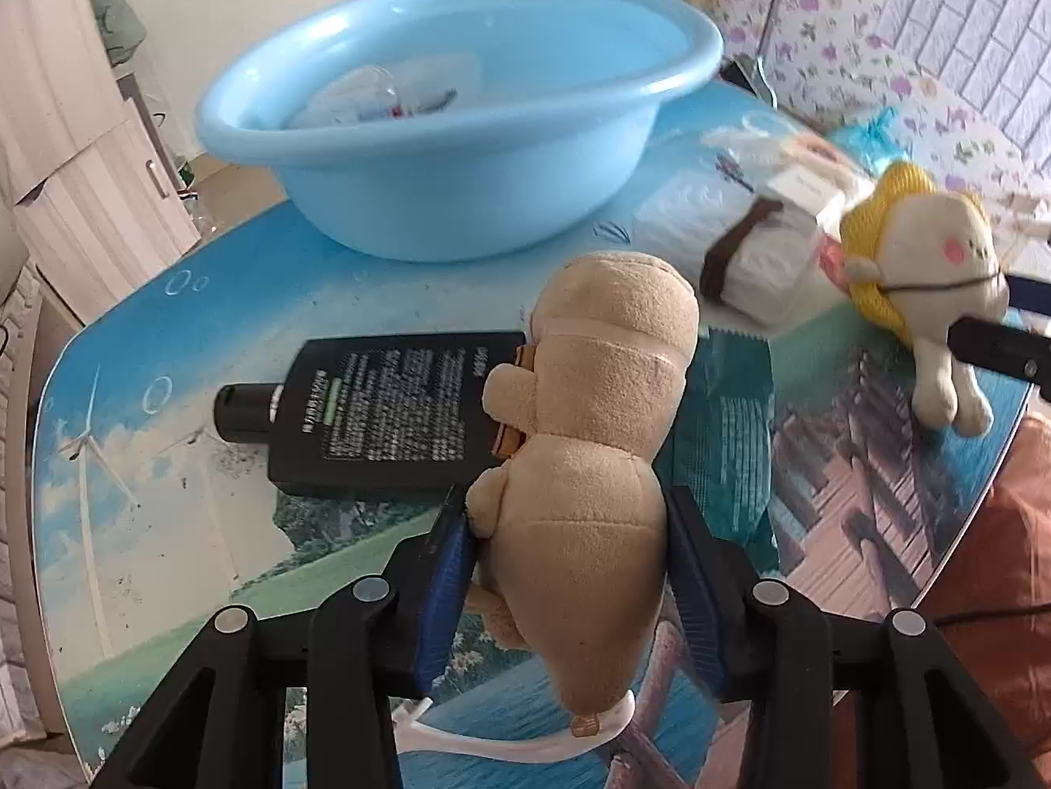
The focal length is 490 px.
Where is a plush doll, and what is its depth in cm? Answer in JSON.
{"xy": [571, 518], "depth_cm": 9.6}
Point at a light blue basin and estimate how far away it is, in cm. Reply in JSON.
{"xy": [579, 59], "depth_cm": 26.3}
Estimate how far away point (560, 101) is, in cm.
12.2
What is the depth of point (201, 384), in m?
0.18
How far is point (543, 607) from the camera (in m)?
0.09
